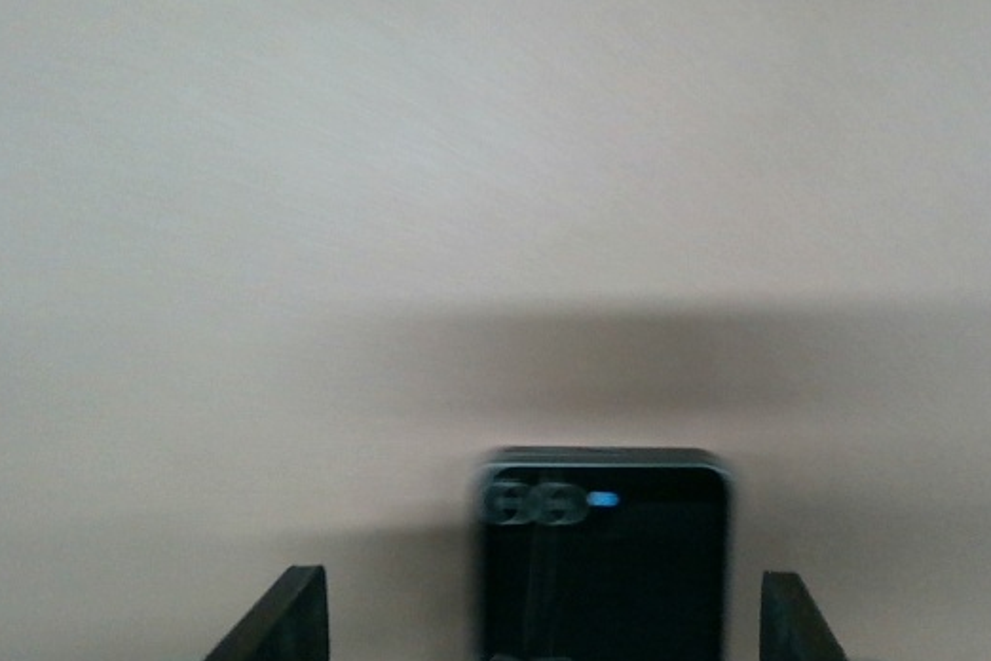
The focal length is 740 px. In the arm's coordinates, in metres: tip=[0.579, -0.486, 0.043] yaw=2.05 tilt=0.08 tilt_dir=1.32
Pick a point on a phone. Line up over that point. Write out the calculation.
Phone: pixel (600, 542)
Where the gripper would land: (546, 529)
Offset right in the picture ≈ 0.014 m
Offset up in the picture ≈ -0.004 m
Picture right, in the arm's axes = (cos(yaw), sin(yaw)) = (cos(2.05), sin(2.05)) = (-0.461, 0.887)
Picture up, in the arm's axes = (-sin(yaw), cos(yaw)) = (-0.887, -0.461)
Move = offset right * picture right + offset up * picture up = 0.014 * (-0.461, 0.887) + (-0.004) * (-0.887, -0.461) = (-0.003, 0.014) m
New position = tip + move = (0.579, -0.486) + (-0.003, 0.014) = (0.576, -0.472) m
Distance to move = sqrt((-0.003)^2 + 0.014^2) = 0.014 m
Lined up before the move (within 0.02 m)? 0.014 < 0.02, so yes
